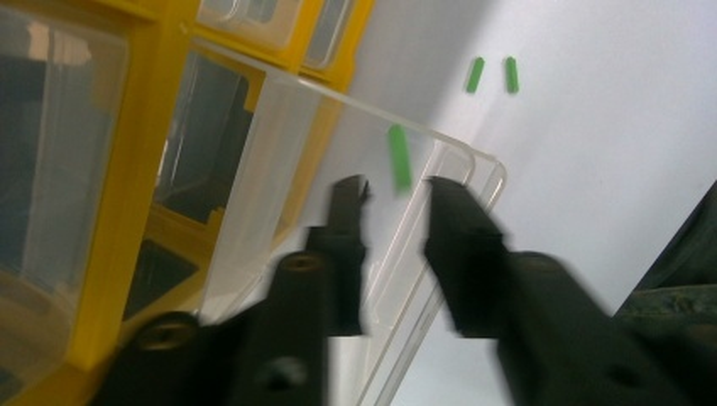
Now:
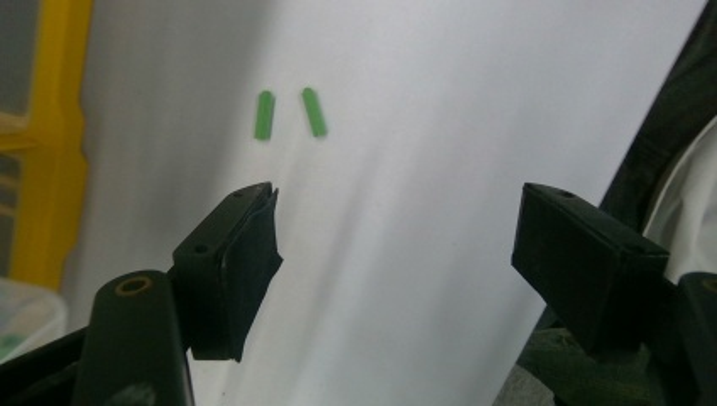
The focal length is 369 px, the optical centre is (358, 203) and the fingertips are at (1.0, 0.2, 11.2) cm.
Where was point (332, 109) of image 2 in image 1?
[524, 74]
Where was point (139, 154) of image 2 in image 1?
[379, 96]
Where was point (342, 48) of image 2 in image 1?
[540, 29]
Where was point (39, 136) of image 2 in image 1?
[332, 75]
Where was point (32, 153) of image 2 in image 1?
[326, 86]
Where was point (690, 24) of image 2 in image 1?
out of view
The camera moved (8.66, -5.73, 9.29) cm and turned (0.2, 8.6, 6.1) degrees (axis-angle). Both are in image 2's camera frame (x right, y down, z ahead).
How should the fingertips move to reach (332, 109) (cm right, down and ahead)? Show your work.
In image 1: (524, 74)
Lens distortion: small
With the camera's turn undone = (524, 74) rotated by (-0.2, -8.6, -6.1) degrees = (448, 69)
Parallax in x = 448 - 332 = 116 px
Pixels from centre = 448 - 358 = 90 px
Depth = (focal length * move right - pixels from centre * move ahead) / parallax = (369 * 8.66 - 90 * 9.29) / 116 = (3195.54 - 836.1) / 116 = 2359.44 / 116 = 20.3 cm
Right of the camera = (x - centre x) * depth / focal length = (332 - 358) * 20.3 / 369 = -1.4 cm
Down from the camera = (y - centre y) * depth / focal length = (109 - 203) * 20.3 / 369 = -5.2 cm
From the fingertips = (right, down, depth) - fingertips = (-1.4, -5.2, 20.3) - (1.0, 0.2, 11.2) = (-2.4, -5.4, 9.1) cm
If I closed now, would that point be between the fingertips? no
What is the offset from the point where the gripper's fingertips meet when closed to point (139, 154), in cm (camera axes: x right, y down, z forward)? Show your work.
In image 1: (379, 96)
Lens distortion: small
With the camera's turn undone = (379, 96) rotated by (-0.2, -8.6, -6.1) degrees = (312, 98)
Parallax in x = 312 - 139 = 173 px
Pixels from centre = 312 - 358 = -46 px
Depth = (focal length * move right - pixels from centre * move ahead) / parallax = (369 * 8.66 - (-46) * 9.29) / 173 = (3195.54 - (-427.34)) / 173 = 3622.88 / 173 = 20.9 cm
Right of the camera = (x - centre x) * depth / focal length = (139 - 358) * 20.9 / 369 = -12.4 cm
Down from the camera = (y - centre y) * depth / focal length = (154 - 203) * 20.9 / 369 = -2.8 cm
From the fingertips = (right, down, depth) - fingertips = (-12.4, -2.8, 20.9) - (1.0, 0.2, 11.2) = (-13.4, -3.0, 9.7) cm
If I closed now, would that point be between the fingertips? no
